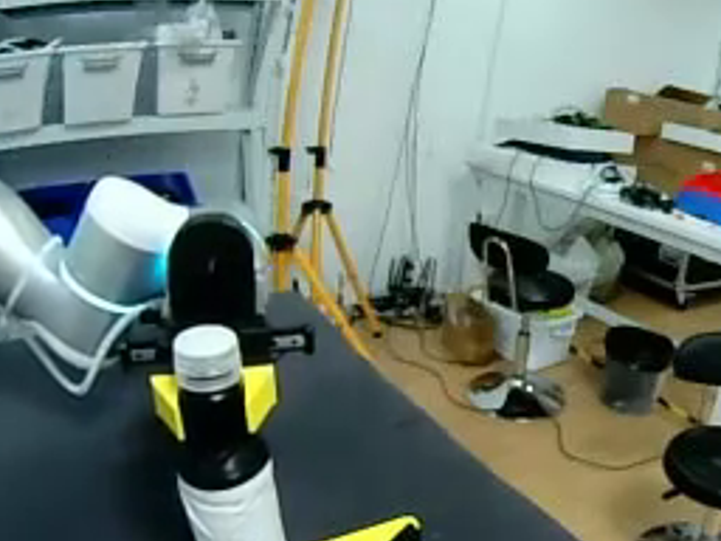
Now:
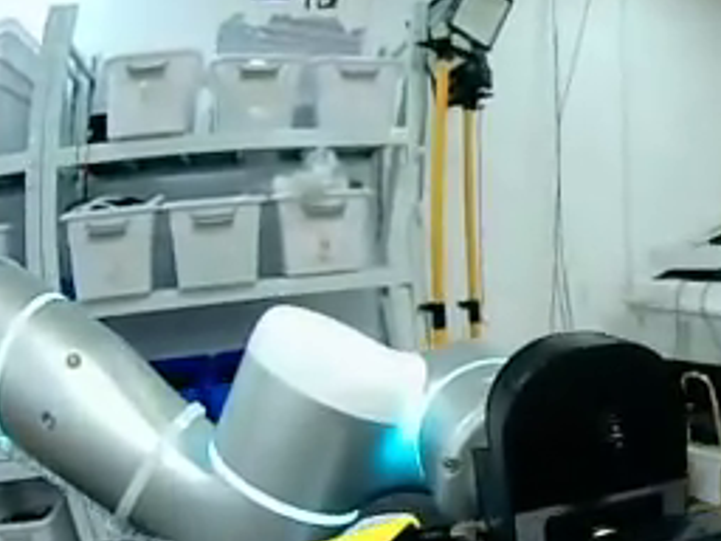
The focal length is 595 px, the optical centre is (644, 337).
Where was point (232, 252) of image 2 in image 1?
[114, 92]
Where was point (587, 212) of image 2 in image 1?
[447, 74]
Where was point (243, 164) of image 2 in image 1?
[136, 8]
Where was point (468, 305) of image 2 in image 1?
[316, 151]
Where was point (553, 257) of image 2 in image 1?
[407, 113]
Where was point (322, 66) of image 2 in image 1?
out of view
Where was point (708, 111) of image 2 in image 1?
out of view
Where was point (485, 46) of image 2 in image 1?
out of view
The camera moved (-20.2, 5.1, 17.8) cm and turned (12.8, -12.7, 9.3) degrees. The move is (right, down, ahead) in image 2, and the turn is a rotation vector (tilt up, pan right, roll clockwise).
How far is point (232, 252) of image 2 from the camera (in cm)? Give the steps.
Same point in image 1: (114, 92)
Lens distortion: too large to triangulate
Depth ≈ 128.0 cm
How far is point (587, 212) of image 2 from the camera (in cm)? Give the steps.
Same point in image 1: (447, 74)
Lens distortion: too large to triangulate
Depth ≈ 257.0 cm
